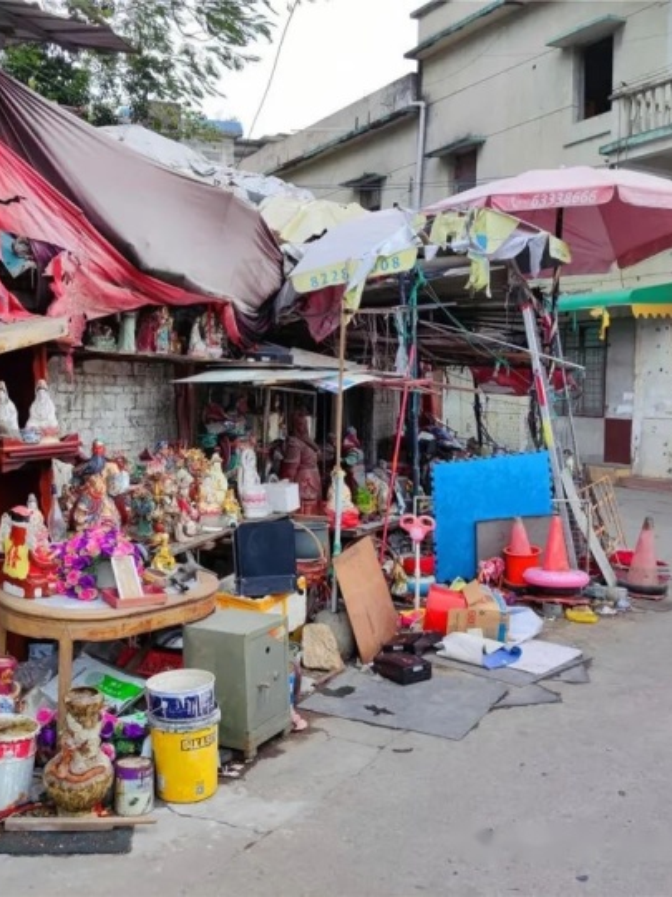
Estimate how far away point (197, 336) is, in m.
8.38
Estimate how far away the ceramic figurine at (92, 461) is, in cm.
654.3
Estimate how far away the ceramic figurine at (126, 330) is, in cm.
747.7
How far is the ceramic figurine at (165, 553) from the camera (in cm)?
580.1
